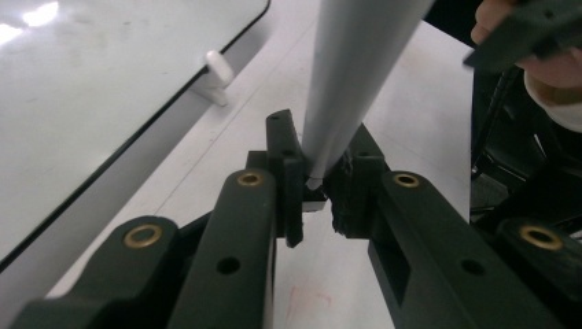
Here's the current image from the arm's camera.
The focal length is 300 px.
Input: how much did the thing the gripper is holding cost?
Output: i can't tell its price from a photo.
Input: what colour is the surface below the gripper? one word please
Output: white
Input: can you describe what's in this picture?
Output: a black gripper with brass-coloured fittings holds a pale grey rod-like object over a white surface, with a glossy panel on the left and part of a hand at the top right.
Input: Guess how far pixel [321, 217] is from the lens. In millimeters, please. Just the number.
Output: 197
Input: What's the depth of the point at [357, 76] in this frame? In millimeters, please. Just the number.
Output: 53
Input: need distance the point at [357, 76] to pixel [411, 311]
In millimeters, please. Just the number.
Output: 51
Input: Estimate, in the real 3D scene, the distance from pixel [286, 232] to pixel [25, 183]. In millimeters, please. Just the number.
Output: 104
